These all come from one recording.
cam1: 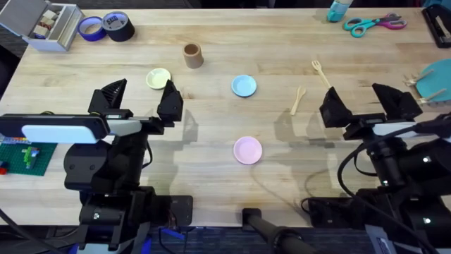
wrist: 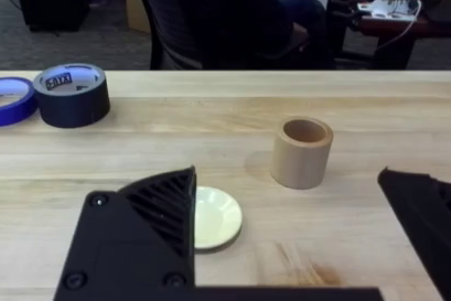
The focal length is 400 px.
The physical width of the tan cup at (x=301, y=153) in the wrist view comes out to 0.06 m.
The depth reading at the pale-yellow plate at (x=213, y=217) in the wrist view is 0.39 m.
